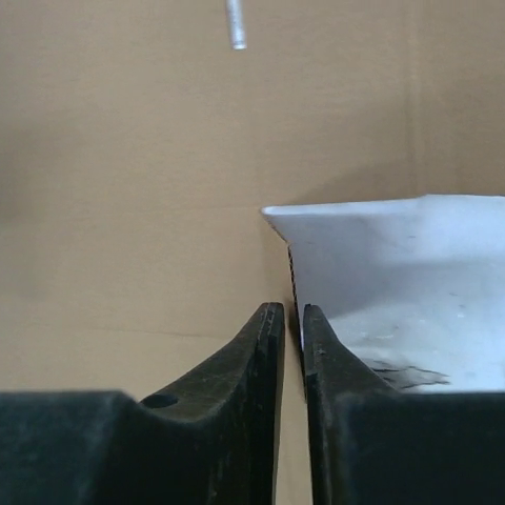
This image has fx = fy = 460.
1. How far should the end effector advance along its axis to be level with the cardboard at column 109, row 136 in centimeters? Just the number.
8.9
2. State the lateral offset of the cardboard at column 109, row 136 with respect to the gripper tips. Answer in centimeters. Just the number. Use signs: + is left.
8.3
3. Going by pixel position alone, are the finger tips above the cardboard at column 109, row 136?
no
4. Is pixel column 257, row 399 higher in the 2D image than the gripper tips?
no
